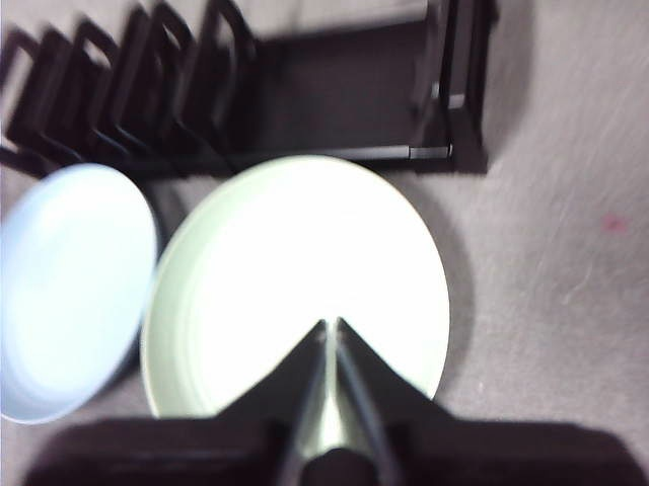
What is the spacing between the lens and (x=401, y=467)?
0.063 meters

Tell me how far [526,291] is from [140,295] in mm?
270

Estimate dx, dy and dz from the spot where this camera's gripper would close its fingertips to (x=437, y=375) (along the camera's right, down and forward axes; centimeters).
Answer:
(5.4, 4.4, 10.4)

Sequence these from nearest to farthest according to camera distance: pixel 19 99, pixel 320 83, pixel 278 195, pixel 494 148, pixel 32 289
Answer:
1. pixel 494 148
2. pixel 278 195
3. pixel 320 83
4. pixel 19 99
5. pixel 32 289

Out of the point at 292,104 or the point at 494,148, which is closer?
the point at 494,148

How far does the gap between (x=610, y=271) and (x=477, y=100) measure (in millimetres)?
110

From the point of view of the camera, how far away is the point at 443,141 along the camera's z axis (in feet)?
0.835

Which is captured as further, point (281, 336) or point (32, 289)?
point (32, 289)

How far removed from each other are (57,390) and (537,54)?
40.7cm

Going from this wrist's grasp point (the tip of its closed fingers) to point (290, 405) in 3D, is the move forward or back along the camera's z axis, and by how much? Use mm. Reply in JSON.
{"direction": "back", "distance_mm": 51}

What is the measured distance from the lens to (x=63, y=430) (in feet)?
1.132

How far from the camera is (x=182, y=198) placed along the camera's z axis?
0.363m

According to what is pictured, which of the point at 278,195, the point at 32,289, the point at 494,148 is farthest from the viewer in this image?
the point at 32,289

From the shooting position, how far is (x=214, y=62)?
31.5cm

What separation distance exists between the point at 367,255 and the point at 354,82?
125mm

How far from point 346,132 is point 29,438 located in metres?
0.340

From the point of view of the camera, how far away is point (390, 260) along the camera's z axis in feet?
0.906

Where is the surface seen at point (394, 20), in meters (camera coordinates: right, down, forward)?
(0.042, -0.148, 0.307)

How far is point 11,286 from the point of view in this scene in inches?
15.61

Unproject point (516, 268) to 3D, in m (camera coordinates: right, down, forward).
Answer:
(0.099, 0.015, 0.247)

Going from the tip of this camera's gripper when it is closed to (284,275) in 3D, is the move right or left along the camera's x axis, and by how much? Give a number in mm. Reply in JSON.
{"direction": "left", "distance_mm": 32}

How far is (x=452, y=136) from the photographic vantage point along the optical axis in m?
0.236

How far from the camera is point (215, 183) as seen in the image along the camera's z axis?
1.156 ft

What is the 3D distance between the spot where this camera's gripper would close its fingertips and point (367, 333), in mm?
139

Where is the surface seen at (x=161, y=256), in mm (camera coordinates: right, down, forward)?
(-129, 11, 345)

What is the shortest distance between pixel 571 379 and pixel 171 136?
0.995ft

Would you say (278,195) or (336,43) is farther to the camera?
(336,43)
